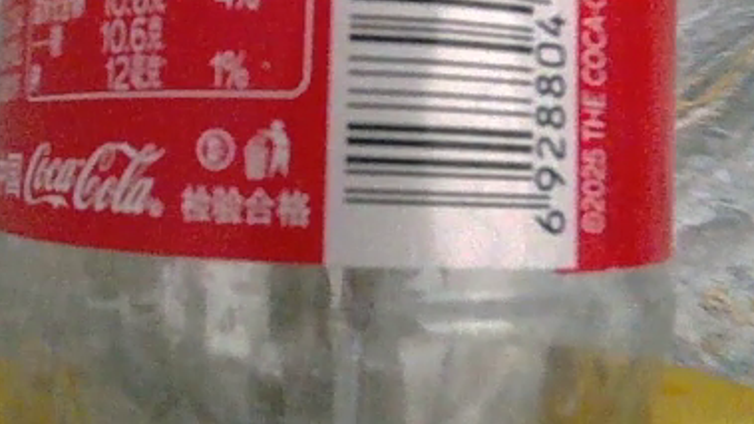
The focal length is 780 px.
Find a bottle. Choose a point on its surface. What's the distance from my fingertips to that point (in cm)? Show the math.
Where the fingertips would meet: at (299, 392), depth ≈ 9.3 cm
Bottle: at (329, 287), depth ≈ 5.5 cm
Forward = object depth - fingertip depth = 5.5 - 9.3 = -3.8 cm
Right of the fingertips ≈ 0.2 cm
Down from the fingertips ≈ -2.2 cm
Distance = √(forward² + right² + down²) = √((-3.8)² + 0.2² + (-2.2)²) = 4.4 cm
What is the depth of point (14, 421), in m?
0.067
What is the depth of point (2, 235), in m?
0.069
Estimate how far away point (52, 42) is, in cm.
6.5
